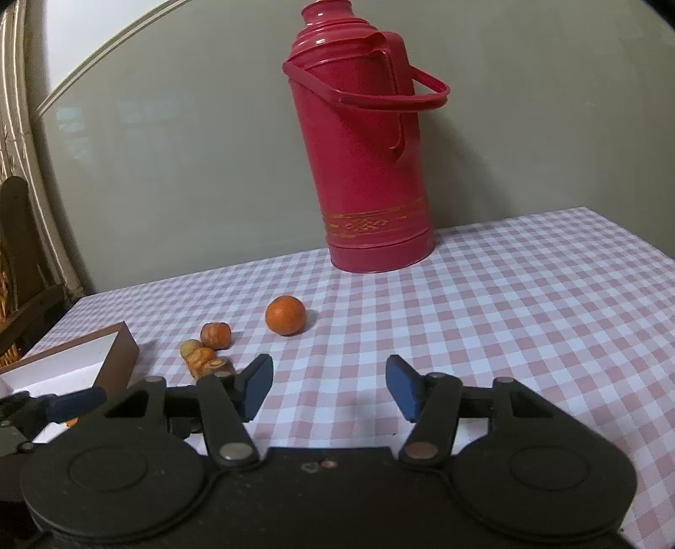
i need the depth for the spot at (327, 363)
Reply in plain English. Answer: That's 26.5 cm.
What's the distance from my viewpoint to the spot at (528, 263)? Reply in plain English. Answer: Its depth is about 32.3 cm.
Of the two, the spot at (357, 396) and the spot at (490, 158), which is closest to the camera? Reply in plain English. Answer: The spot at (357, 396) is nearer.
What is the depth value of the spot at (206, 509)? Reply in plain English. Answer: 3.9 cm or so.
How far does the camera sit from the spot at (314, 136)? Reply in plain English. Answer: Estimated at 35.1 cm.
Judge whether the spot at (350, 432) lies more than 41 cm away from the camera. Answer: No
